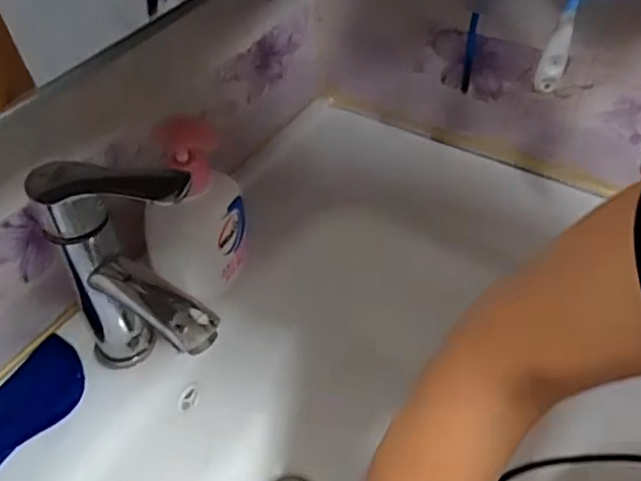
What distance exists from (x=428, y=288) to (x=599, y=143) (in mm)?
223

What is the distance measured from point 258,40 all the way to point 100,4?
1.442 feet

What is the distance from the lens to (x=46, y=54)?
109.9cm

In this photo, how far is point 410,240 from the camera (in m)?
0.58

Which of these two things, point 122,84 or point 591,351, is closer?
point 591,351

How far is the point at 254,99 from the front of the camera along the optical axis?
2.177 ft

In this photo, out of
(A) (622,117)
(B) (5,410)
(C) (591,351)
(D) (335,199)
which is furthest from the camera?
(D) (335,199)

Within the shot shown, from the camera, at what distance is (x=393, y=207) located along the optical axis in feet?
2.11

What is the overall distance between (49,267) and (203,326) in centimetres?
17.8

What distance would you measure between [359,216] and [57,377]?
34.3 centimetres

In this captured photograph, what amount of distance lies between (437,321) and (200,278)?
0.874 ft

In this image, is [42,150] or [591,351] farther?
[42,150]

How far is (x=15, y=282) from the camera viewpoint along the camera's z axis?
0.45 m

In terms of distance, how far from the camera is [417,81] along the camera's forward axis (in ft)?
2.37

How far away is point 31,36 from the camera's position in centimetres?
107.5

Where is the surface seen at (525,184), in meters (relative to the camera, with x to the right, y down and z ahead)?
(0.228, -0.062, 0.657)

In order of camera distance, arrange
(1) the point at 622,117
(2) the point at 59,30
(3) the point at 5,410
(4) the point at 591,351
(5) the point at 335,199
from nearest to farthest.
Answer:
(4) the point at 591,351, (3) the point at 5,410, (1) the point at 622,117, (5) the point at 335,199, (2) the point at 59,30

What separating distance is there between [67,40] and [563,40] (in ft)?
3.00

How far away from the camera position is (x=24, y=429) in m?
0.43

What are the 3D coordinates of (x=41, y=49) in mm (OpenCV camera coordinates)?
(-545, -372, 1094)

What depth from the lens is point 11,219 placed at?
425mm

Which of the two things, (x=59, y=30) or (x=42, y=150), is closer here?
(x=42, y=150)

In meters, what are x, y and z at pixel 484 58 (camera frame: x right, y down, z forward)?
(0.168, -0.188, 0.607)
